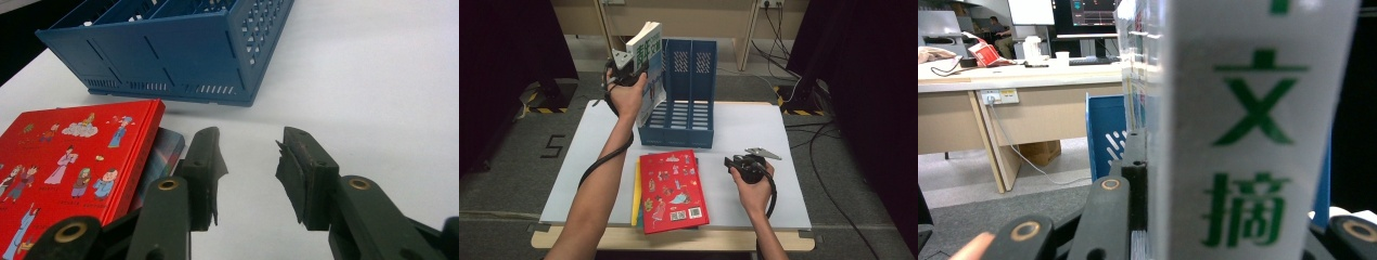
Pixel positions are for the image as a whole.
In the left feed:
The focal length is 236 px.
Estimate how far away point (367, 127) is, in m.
0.190
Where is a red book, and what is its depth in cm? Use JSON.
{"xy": [66, 157], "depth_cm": 19.5}
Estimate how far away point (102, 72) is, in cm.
28.6
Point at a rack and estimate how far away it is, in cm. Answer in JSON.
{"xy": [179, 49], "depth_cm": 20.9}
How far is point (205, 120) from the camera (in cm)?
24.3
